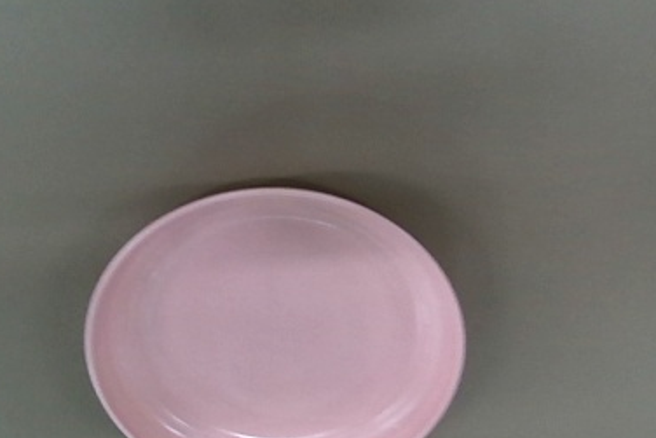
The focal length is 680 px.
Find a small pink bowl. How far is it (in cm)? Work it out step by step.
Location: (276, 335)
Edge pixels: (86, 341), (463, 341)
Apparent span = 463 - 86 = 377 px
Actual span ≈ 19.4 cm
Depth = focal length × actual span / apparent span = 680 × 19.4 / 377 = 35.0 cm
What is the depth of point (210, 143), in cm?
32.6
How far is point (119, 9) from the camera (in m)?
0.297
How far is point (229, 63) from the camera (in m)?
0.310
